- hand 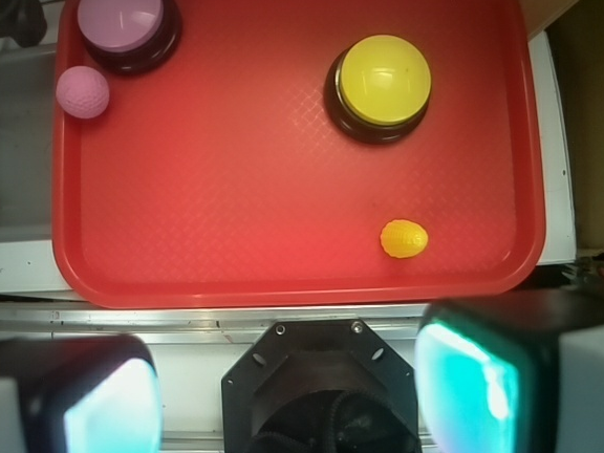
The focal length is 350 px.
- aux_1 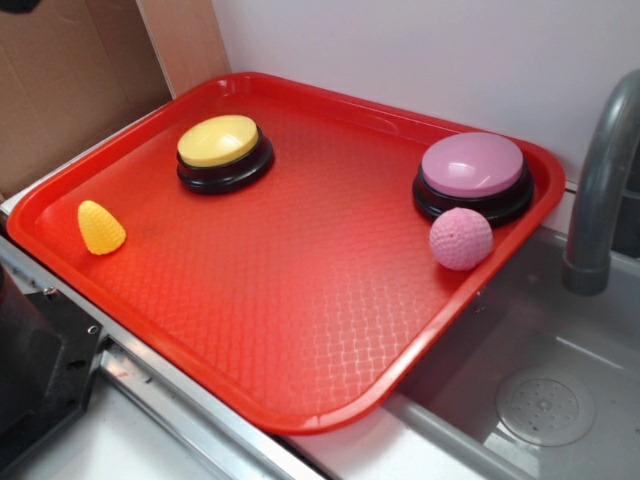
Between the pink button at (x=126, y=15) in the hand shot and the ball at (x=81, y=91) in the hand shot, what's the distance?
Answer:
0.072m
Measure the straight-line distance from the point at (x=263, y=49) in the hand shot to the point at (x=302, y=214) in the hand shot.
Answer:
0.148m
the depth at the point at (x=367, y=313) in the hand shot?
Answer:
0.297m
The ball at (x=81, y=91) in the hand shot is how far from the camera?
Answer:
0.256m
